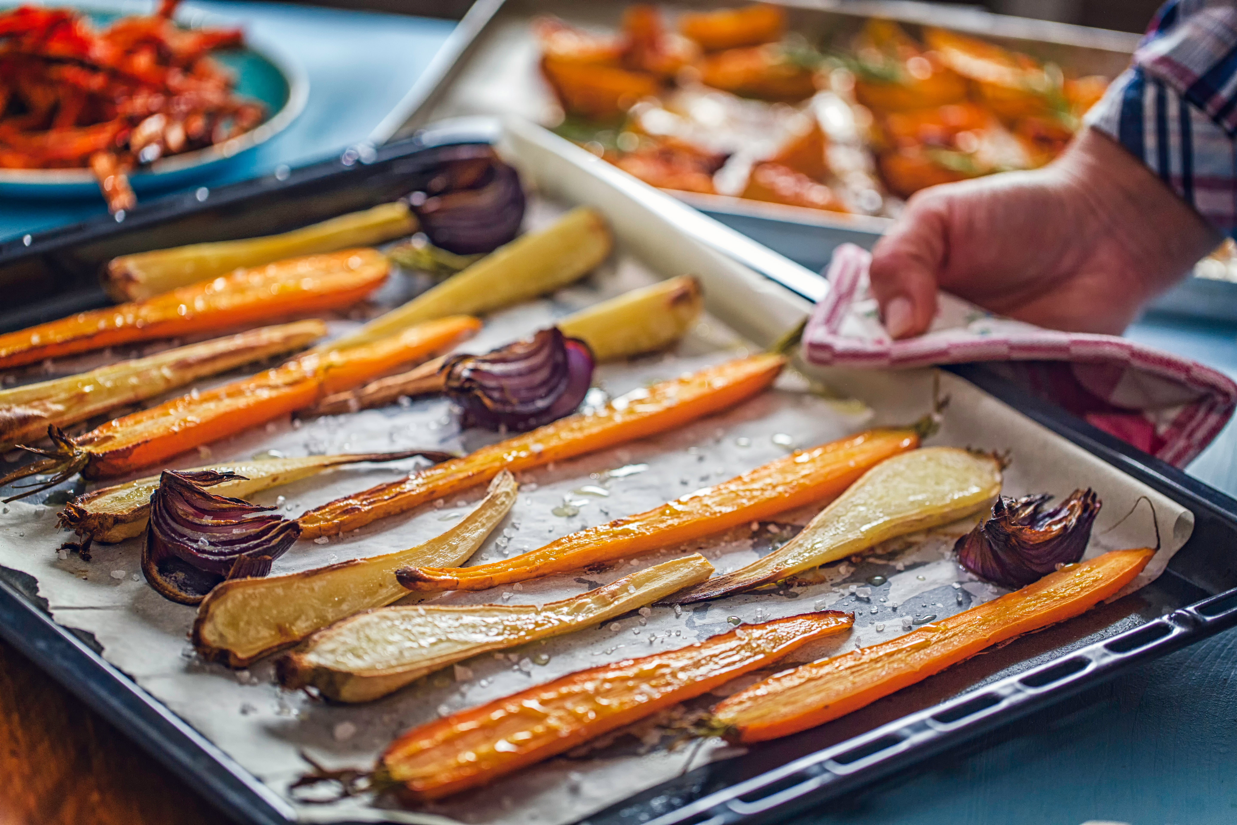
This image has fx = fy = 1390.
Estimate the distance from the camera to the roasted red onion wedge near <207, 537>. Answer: 16.2 in
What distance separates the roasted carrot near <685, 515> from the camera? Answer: 18.0 in
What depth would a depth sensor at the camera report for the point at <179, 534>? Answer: 16.1 in
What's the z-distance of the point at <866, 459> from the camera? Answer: 19.2 in
